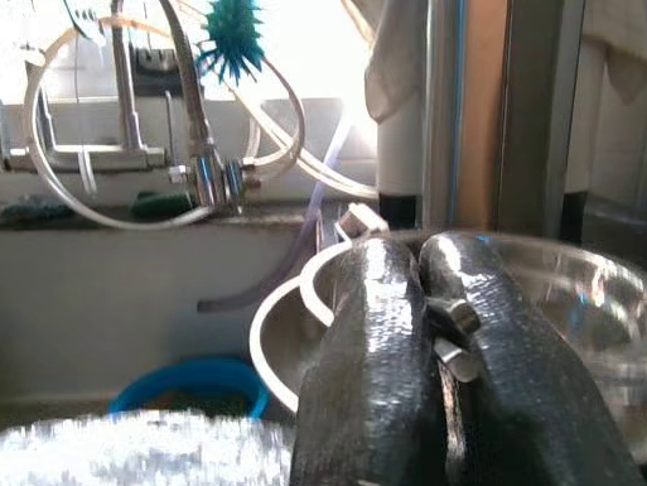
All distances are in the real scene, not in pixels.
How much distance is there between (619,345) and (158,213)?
49.0 centimetres

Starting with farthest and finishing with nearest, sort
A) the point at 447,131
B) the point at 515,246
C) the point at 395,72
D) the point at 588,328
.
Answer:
the point at 395,72 → the point at 447,131 → the point at 515,246 → the point at 588,328

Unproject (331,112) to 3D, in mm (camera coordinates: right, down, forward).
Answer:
(9, -149, 583)

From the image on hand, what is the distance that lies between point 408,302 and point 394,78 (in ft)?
1.343

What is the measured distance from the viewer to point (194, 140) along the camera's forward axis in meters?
0.416

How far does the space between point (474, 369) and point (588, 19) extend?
472mm

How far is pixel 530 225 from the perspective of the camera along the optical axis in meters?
0.380

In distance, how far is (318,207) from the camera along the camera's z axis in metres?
0.566

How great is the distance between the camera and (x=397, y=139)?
0.466 metres

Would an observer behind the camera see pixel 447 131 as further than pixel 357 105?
No

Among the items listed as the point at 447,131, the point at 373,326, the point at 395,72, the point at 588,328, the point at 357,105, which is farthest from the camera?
the point at 357,105

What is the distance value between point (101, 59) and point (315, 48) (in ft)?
0.812

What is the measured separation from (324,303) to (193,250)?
0.398 m

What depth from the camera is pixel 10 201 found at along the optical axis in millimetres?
622

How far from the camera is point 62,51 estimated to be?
1.809 feet

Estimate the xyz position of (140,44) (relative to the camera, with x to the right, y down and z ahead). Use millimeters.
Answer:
(-201, -217, 563)

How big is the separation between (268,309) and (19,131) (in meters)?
0.513

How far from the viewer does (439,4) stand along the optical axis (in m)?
0.357

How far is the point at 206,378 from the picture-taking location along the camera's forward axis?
1.963 feet

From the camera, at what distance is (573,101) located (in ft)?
1.182

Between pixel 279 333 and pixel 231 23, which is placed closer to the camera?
pixel 279 333

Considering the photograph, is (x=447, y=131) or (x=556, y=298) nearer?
(x=556, y=298)

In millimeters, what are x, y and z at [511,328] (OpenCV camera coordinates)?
(24, 11, 64)
